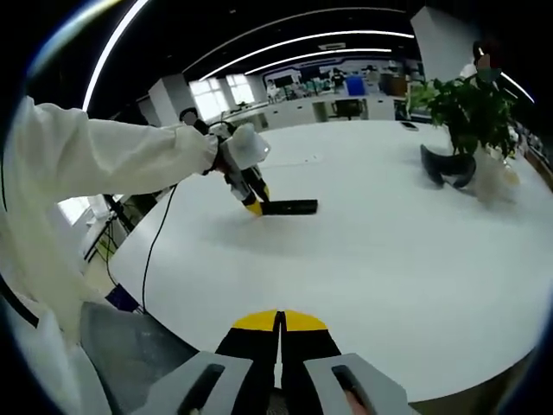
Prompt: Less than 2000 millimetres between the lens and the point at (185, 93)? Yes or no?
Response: no

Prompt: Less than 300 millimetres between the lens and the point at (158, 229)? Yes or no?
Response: no

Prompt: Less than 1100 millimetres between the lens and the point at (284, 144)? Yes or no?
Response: yes

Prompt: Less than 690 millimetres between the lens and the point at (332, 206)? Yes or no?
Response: yes

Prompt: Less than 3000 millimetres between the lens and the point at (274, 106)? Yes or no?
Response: yes

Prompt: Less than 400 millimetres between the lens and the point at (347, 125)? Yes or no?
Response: no

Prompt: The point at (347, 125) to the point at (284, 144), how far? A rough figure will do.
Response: Straight-line distance, the point at (347, 125) to the point at (284, 144): 362 millimetres.

